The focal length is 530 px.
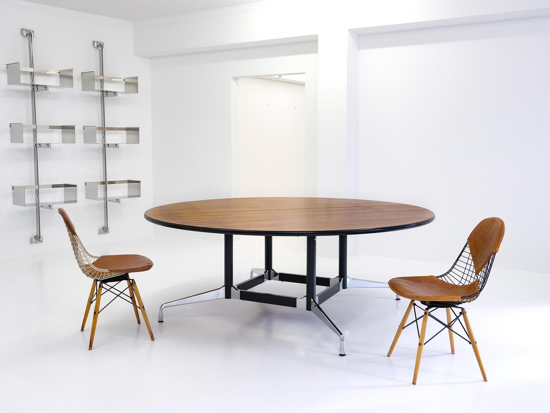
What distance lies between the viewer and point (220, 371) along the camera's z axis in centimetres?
274

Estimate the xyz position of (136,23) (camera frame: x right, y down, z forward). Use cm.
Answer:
(-174, -230, 658)

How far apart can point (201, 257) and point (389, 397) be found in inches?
131

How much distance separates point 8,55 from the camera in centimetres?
536

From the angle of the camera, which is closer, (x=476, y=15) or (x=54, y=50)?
(x=476, y=15)

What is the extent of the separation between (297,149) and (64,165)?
400 cm

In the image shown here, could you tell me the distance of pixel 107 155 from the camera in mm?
6436

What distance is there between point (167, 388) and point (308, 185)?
3637 millimetres

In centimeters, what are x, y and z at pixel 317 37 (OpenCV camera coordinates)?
(45, -177, 555)

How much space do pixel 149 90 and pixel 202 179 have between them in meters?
1.42

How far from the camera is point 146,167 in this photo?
22.8 feet

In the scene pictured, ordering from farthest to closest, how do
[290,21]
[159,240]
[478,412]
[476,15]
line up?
[159,240]
[290,21]
[476,15]
[478,412]

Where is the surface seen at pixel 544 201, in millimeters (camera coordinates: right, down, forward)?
(2464, -47, 4867)

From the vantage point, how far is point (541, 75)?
4.77 metres

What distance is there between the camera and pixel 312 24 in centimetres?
543

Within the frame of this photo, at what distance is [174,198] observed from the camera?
6.90 meters

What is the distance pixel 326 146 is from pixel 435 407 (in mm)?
3429

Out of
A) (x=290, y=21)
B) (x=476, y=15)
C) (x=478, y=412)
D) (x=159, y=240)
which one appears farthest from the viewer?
(x=159, y=240)

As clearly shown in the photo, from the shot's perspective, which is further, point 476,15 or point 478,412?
point 476,15

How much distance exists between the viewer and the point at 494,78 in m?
4.94

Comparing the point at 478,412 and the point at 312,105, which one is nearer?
the point at 478,412

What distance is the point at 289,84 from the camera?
877 cm

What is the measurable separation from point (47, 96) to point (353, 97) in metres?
3.32
